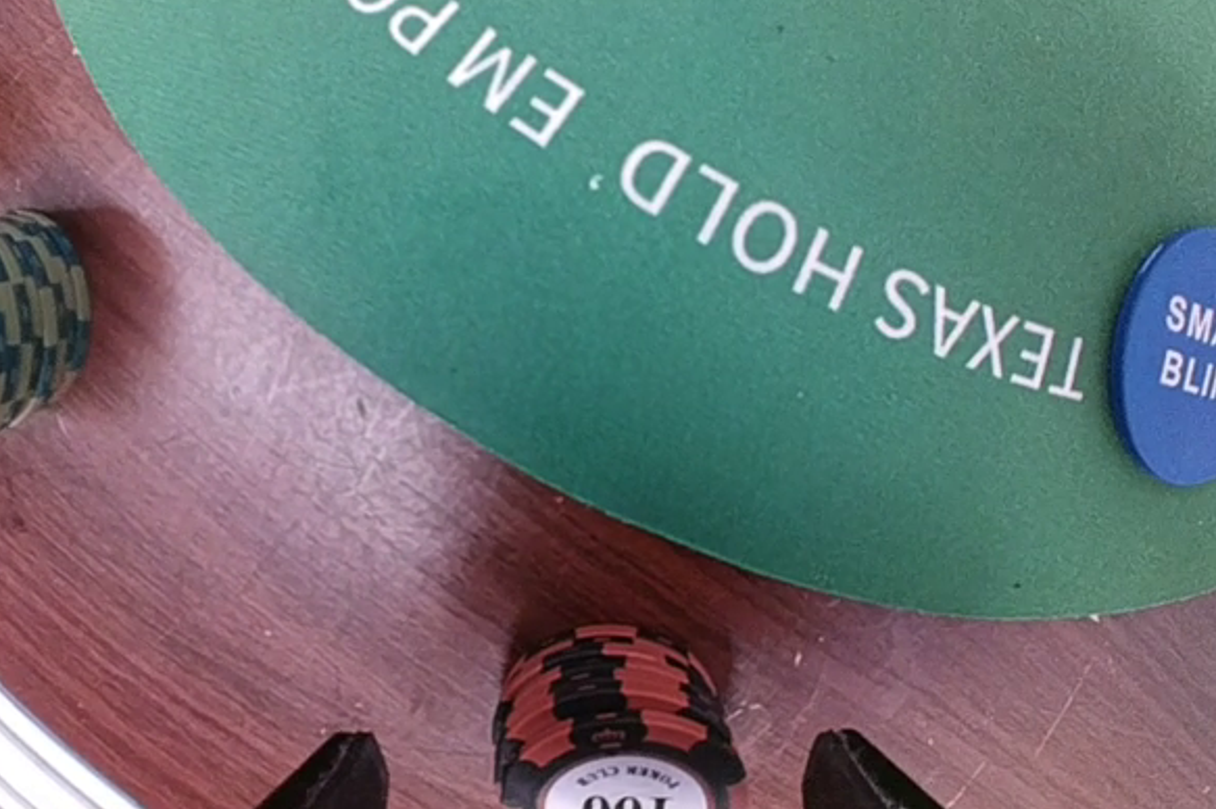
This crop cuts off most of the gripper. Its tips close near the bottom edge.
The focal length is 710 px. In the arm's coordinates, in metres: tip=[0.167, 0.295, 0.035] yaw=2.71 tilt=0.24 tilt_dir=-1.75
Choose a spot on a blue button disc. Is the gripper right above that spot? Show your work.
Blue button disc: at (1179, 336)
Where the gripper would land: (596, 771)
Offset right in the image ~ 0.104 m
Offset up in the image ~ 0.062 m
Image right, in the arm's axes = (cos(yaw), sin(yaw)) = (cos(2.71), sin(2.71)) = (-0.908, 0.418)
Image up, in the arm's axes = (-sin(yaw), cos(yaw)) = (-0.418, -0.908)
Move = offset right * image right + offset up * image up = 0.104 * (-0.908, 0.418) + 0.062 * (-0.418, -0.908) = (-0.120, -0.013) m
Goal = tip + move = (0.167, 0.295) + (-0.120, -0.013) = (0.047, 0.282) m
Distance to move = sqrt((-0.120)**2 + (-0.013)**2) = 0.121 m
Lined up (within 0.02 m)? 0.121 >= 0.02, so no
